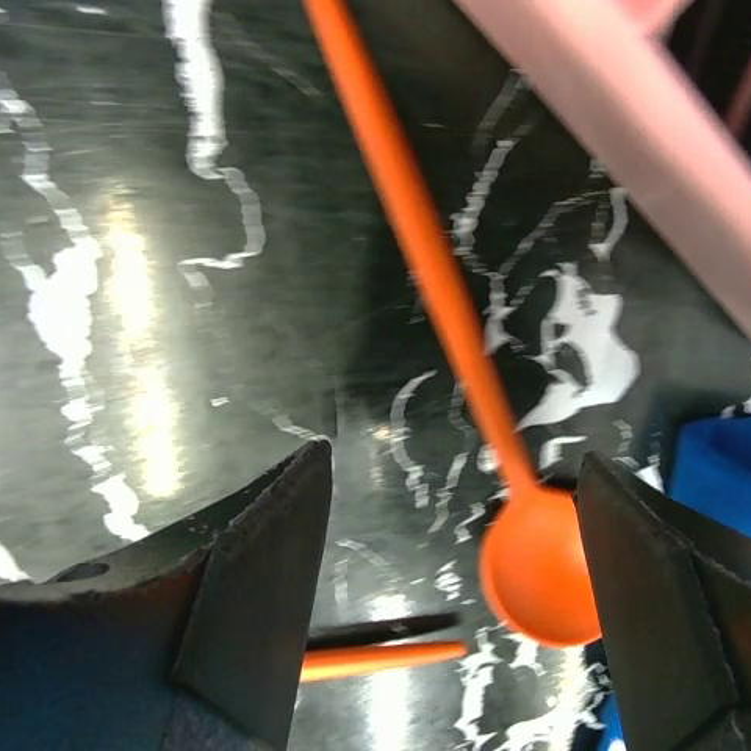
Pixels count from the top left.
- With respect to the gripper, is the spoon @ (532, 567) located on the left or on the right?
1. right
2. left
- 1.
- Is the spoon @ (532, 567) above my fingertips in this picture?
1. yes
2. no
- 2.
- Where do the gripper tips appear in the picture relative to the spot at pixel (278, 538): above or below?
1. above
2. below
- 1.
